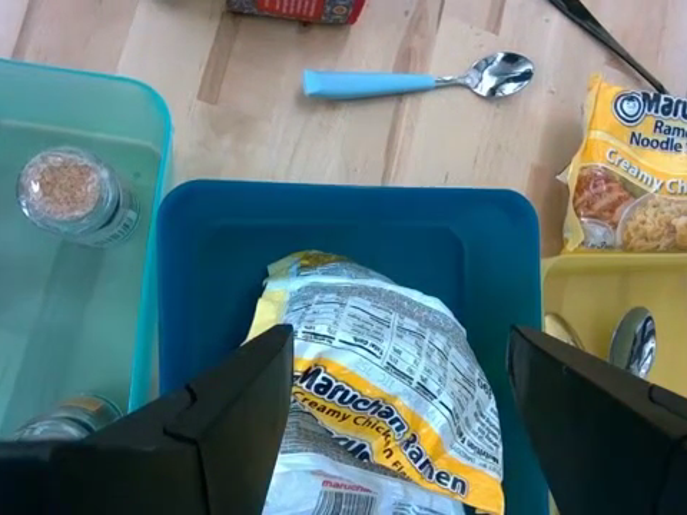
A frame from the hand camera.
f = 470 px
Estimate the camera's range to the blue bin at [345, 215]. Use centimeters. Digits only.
27.0
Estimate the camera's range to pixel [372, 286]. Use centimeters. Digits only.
21.8
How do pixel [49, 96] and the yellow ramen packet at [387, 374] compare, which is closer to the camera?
yellow ramen packet at [387, 374]
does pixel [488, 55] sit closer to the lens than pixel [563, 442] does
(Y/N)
N
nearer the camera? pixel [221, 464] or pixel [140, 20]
pixel [221, 464]
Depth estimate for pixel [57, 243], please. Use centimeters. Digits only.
24.9
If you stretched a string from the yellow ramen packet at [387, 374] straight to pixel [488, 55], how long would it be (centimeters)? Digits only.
24.0
